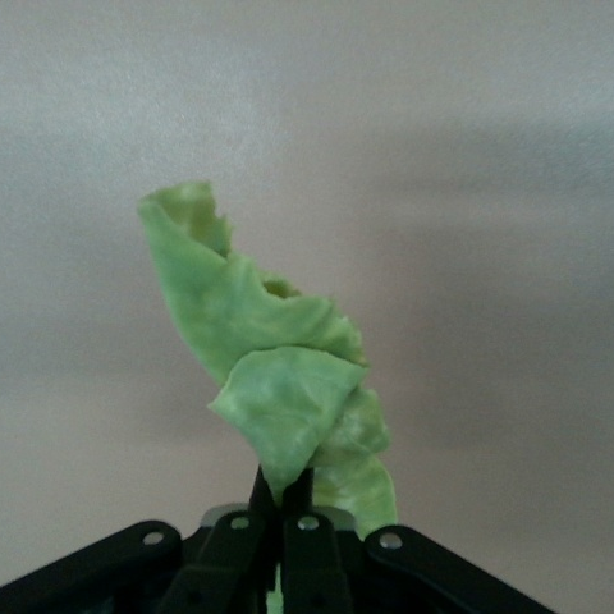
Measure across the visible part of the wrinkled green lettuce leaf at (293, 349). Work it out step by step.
Physical span: about 4.0 cm
Opposite edges: (218, 382), (351, 324)
Span in the image = sqrt((351 - 218)^2 + (382 - 324)^2) = 145 px
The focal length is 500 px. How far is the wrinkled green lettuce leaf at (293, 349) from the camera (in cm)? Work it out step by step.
Distance from the camera = focal length * physical span / span in the image = 500 * 4.0 / 145 = 13.8 cm
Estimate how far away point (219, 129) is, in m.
0.24
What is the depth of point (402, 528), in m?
0.11
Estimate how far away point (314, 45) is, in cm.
22.8
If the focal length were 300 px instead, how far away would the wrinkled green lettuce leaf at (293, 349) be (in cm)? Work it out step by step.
Distance from the camera = focal length * physical span / span in the image = 300 * 4.0 / 145 = 8.3 cm
